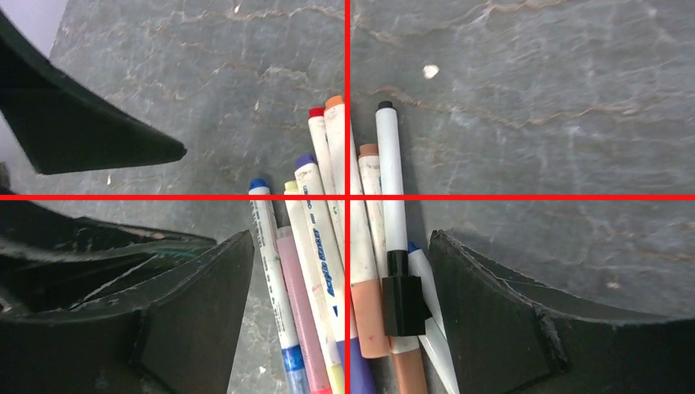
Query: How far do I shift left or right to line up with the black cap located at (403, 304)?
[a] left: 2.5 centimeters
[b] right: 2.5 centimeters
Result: b
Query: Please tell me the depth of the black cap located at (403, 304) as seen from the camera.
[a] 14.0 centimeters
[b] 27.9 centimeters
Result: a
